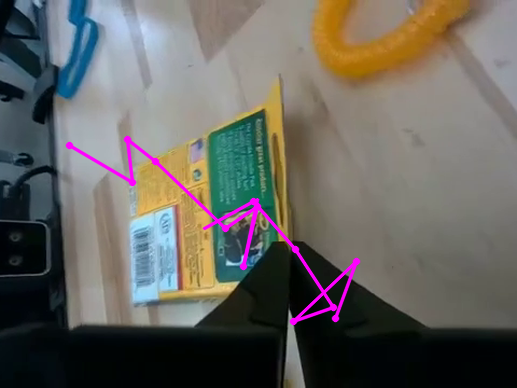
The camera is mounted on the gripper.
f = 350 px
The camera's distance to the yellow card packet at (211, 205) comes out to 14.3 centimetres.
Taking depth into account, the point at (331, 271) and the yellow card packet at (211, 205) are 7.2 centimetres apart.
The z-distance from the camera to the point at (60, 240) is 26.9 centimetres.
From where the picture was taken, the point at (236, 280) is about 13.0 centimetres away.
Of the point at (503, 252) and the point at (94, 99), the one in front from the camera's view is the point at (503, 252).
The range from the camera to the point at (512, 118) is 8.9 centimetres.
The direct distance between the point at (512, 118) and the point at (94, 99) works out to 26.5 centimetres.
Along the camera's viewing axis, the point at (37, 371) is 3.5 centimetres out.
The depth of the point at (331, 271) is 8.2 centimetres.
